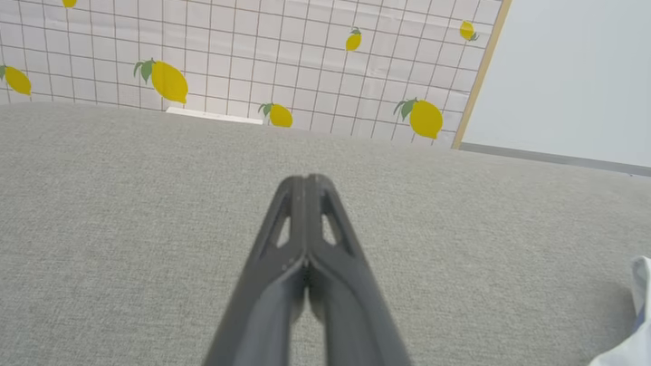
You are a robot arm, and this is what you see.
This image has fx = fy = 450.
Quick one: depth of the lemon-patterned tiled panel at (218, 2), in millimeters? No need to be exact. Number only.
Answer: 859
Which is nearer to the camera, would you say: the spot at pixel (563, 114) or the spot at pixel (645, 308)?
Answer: spot at pixel (645, 308)
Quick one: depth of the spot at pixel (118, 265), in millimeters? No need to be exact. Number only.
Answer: 266
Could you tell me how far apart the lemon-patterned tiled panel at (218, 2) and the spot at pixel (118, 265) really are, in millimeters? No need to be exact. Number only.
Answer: 732
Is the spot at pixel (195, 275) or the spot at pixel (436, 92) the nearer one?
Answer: spot at pixel (195, 275)
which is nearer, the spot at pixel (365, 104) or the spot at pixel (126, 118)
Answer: spot at pixel (126, 118)
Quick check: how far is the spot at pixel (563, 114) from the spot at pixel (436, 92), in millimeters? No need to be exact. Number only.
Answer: 472
